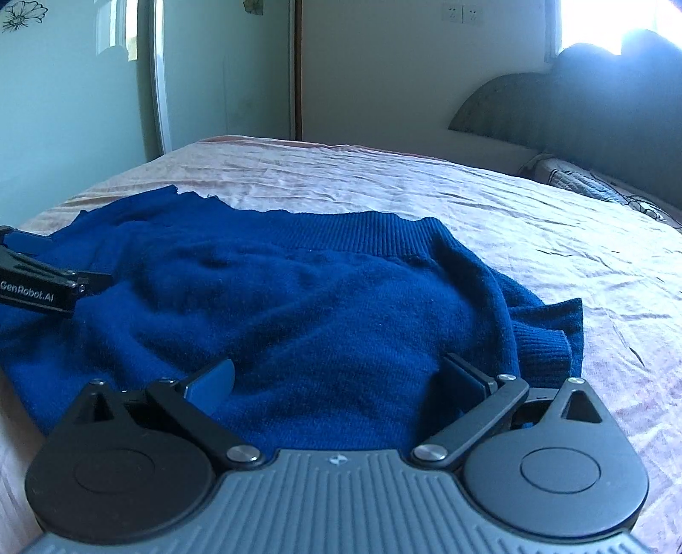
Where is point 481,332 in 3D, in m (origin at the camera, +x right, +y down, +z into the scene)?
(0.066, 0.022, 0.135)

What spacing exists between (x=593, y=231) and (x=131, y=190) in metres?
0.62

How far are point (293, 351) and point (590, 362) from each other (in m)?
0.17

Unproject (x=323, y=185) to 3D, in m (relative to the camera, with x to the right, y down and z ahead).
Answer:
(-0.018, -0.113, 0.350)

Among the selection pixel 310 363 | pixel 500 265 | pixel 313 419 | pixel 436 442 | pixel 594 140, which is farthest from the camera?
pixel 594 140

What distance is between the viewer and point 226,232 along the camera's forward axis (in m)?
0.24

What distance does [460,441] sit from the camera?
61 mm

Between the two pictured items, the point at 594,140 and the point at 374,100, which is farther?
the point at 374,100

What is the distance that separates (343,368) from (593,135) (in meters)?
1.42

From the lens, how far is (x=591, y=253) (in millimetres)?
252

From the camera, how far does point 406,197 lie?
0.33 meters

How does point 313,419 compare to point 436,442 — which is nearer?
point 436,442

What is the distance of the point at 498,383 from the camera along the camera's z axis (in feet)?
0.30

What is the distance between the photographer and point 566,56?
75.6cm

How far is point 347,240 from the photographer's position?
22.1 cm

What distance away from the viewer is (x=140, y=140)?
0.74 meters

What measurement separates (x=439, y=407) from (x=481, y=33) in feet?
4.61

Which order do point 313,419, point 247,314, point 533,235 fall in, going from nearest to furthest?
point 313,419 → point 247,314 → point 533,235

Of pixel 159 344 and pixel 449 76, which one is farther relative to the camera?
pixel 449 76

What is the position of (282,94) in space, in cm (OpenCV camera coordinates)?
(-25.7, -87.0, 125.6)

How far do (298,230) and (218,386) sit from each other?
15.4 centimetres

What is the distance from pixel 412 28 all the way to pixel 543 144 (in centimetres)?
72.3

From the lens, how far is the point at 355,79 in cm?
120.9
